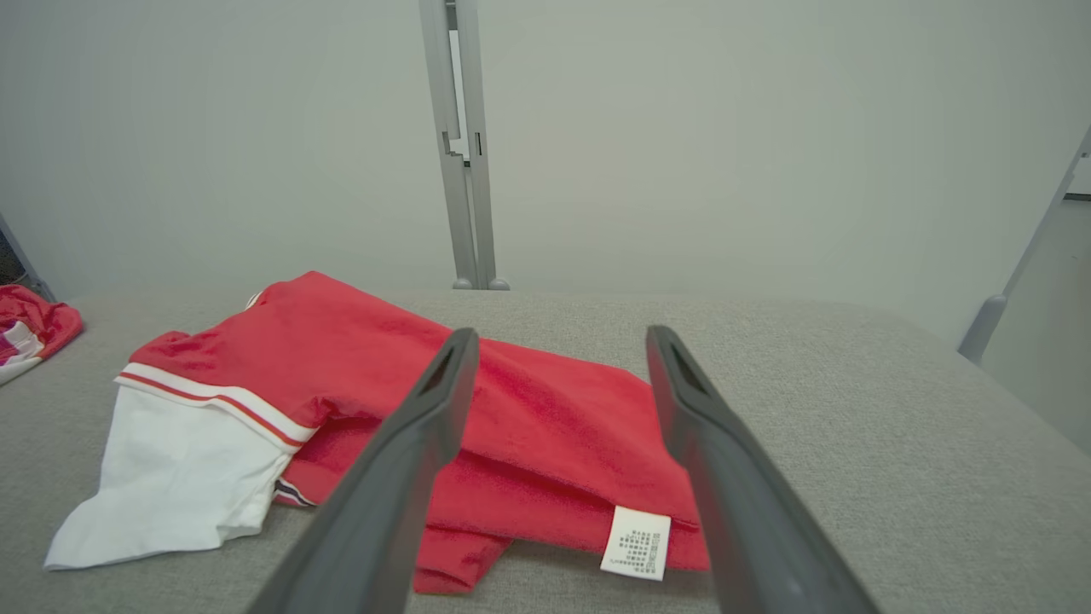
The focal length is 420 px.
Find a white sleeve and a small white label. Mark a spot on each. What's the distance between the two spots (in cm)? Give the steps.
White sleeve: pixel (191, 467), depth ≈ 24.2 cm
Small white label: pixel (634, 557), depth ≈ 18.0 cm
Difference across the image ≈ 24.8 cm
Depth difference = 24.2 - 18.0 = 6.2 cm
Distance = sqrt(difference across the image^2 + depth difference^2) = sqrt(24.8^2 + 6.2^2) = 25.6 cm
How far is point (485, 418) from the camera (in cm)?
23.2
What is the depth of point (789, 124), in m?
0.638
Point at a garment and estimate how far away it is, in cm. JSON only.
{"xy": [304, 369], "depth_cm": 27.5}
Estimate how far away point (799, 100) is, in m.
0.621
